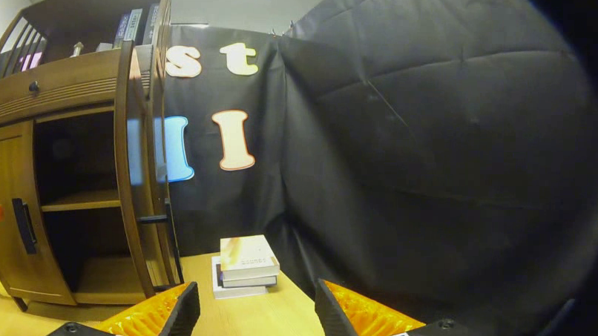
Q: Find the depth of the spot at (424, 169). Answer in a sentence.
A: The camera sees the spot at (424, 169) at a depth of 21.1 in.
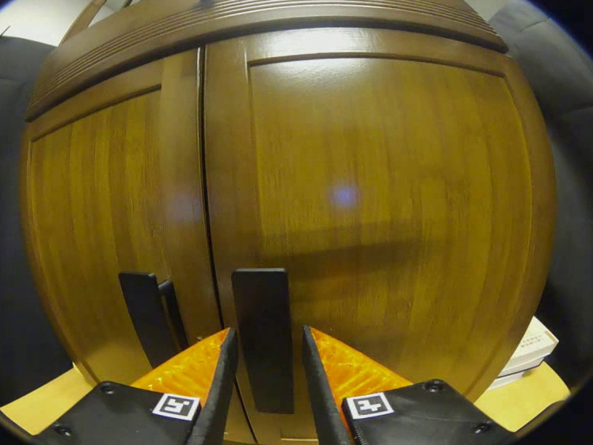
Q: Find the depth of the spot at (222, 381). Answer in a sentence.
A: The camera sees the spot at (222, 381) at a depth of 3.4 in.
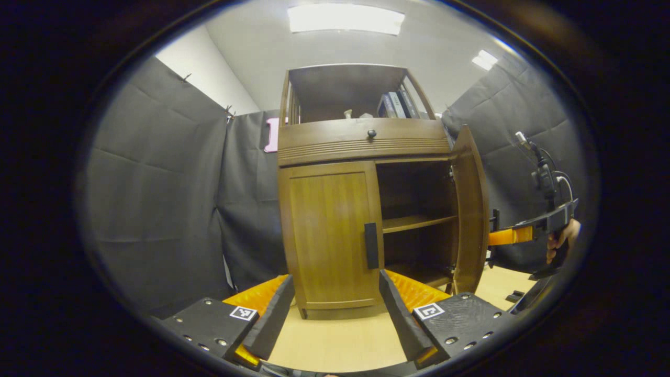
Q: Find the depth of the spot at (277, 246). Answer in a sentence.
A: The camera sees the spot at (277, 246) at a depth of 28.4 in.
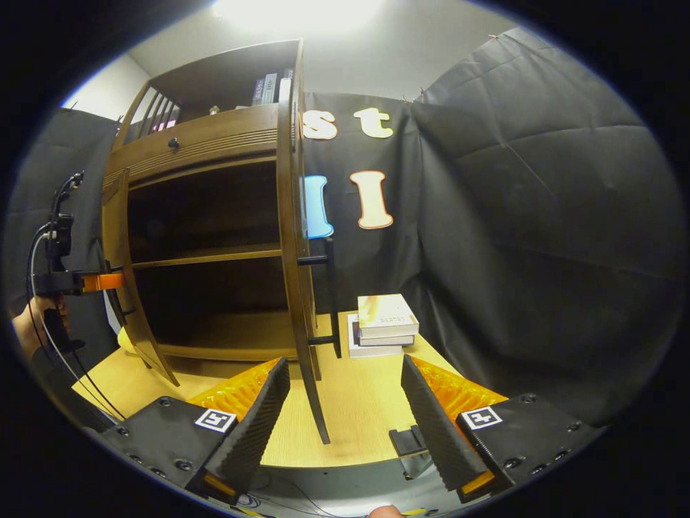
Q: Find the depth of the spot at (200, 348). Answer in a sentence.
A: The camera sees the spot at (200, 348) at a depth of 18.9 in.
